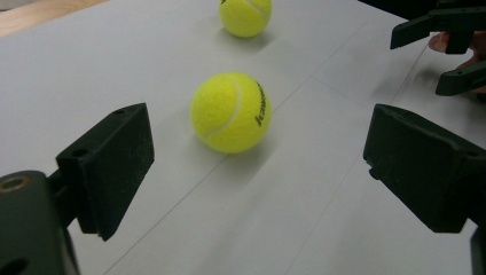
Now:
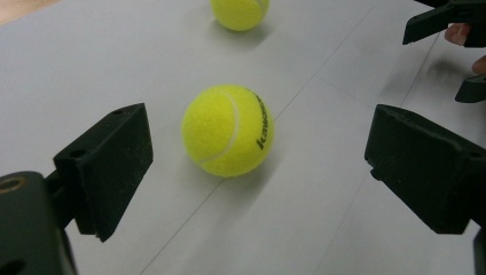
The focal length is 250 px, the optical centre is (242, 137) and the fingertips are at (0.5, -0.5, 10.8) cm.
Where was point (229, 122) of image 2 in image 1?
[232, 99]
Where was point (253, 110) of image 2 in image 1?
[254, 91]
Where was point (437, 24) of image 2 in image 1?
[419, 32]
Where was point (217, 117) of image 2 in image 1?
[222, 94]
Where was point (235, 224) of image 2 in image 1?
[234, 196]
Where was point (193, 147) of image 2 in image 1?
[199, 121]
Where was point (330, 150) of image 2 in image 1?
[323, 139]
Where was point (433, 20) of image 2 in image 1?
[416, 27]
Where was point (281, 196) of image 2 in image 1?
[277, 175]
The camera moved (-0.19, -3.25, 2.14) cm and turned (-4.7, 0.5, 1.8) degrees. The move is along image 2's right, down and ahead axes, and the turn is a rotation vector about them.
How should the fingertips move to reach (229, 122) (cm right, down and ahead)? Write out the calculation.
Match in image 1: (232, 99)
Lens distortion: small
With the camera's turn undone = (232, 99) rotated by (4.7, -0.5, -1.8) degrees = (228, 78)
Parallax in y = 78 − 122 = -44 px
Pixels from centre = 78 − 137 = -59 px
Depth = (focal length × move down − pixels from centre × move ahead) / parallax = (250 × (-3.25) − (-59) × 2.14) / (-44) = (-812.5 − (-126.26)) / (-44) = -686.24 / (-44) = 15.6 cm
Right of the camera = (x − centre x) × depth / focal length = (229 − 242) × 15.6 / 250 = -0.8 cm
Down from the camera = (y − centre y) × depth / focal length = (122 − 137) × 15.6 / 250 = -0.9 cm
From the fingertips = (right, down, depth) − fingertips = (-0.8, -0.9, 15.6) − (0.5, -0.5, 10.8) = (-1.3, -0.4, 4.8) cm
Between the fingers? no
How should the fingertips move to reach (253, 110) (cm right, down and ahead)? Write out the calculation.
Match in image 1: (254, 91)
Lens distortion: small
With the camera's turn undone = (254, 91) rotated by (4.7, -0.5, -1.8) degrees = (250, 69)
Parallax in y = 69 − 110 = -41 px
Pixels from centre = 69 − 137 = -68 px
Depth = (focal length × move down − pixels from centre × move ahead) / parallax = (250 × (-3.25) − (-68) × 2.14) / (-41) = (-812.5 − (-145.52)) / (-41) = -666.98 / (-41) = 16.3 cm
Right of the camera = (x − centre x) × depth / focal length = (253 − 242) × 16.3 / 250 = 0.7 cm
Down from the camera = (y − centre y) × depth / focal length = (110 − 137) × 16.3 / 250 = -1.8 cm
From the fingertips = (right, down, depth) − fingertips = (0.7, -1.8, 16.3) − (0.5, -0.5, 10.8) = (0.2, -1.3, 5.5) cm
Between the fingers? no
